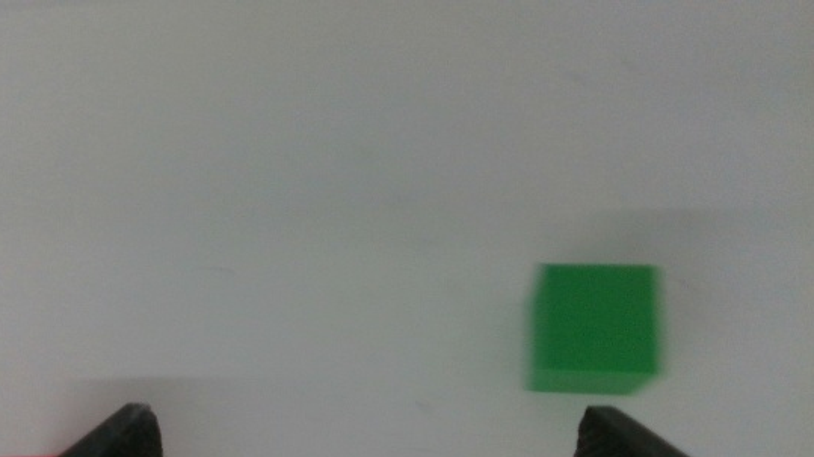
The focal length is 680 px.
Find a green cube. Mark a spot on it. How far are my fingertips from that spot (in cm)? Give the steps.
Where the fingertips would meet: at (369, 451), depth ≈ 11.9 cm
Green cube: at (594, 303), depth ≈ 30.5 cm
Ahead = object depth - fingertip depth = 30.5 - 11.9 = 18.6 cm
Right of the fingertips ≈ 11.0 cm
Down from the fingertips ≈ -1.6 cm
Straight-line distance = sqrt(ahead^2 + right^2 + down^2) = sqrt(18.6^2 + 11.0^2 + (-1.6)^2) = 21.7 cm
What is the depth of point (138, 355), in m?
0.38
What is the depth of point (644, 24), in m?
0.41
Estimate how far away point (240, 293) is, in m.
0.38
